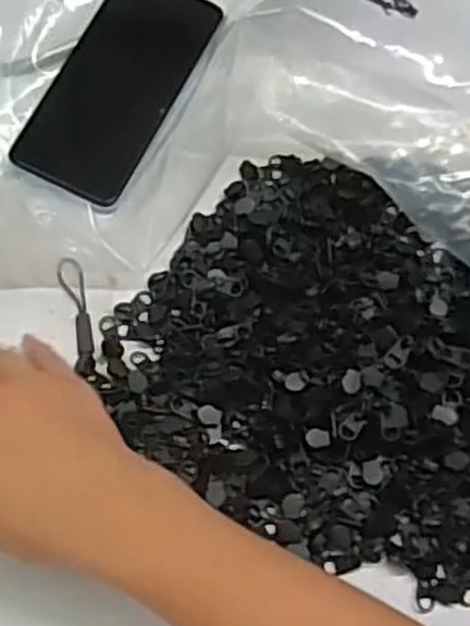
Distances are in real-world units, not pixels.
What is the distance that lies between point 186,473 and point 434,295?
0.168 m

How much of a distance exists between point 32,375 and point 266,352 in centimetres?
12.9

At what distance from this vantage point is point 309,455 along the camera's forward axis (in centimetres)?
44.2

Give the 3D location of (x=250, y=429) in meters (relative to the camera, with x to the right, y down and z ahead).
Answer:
(0.008, 0.063, 0.445)

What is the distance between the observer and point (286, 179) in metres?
0.507

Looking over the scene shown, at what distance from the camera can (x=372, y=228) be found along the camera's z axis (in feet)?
1.608

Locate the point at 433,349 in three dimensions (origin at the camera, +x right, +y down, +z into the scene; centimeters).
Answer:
(10.7, 2.0, 45.0)

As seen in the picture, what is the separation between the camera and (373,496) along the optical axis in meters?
0.436

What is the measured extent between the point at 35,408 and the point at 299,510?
0.497ft

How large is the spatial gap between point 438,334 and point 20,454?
0.755 ft

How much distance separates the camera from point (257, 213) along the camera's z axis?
0.492 m

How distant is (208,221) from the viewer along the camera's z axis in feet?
1.631

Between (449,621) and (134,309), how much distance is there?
0.239 meters

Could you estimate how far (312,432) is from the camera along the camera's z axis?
438 mm

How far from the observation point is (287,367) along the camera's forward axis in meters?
0.451

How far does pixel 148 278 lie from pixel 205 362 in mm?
65

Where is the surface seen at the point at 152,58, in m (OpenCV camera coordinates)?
(-0.062, -0.191, 0.626)

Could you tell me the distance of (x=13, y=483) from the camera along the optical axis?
1.153ft
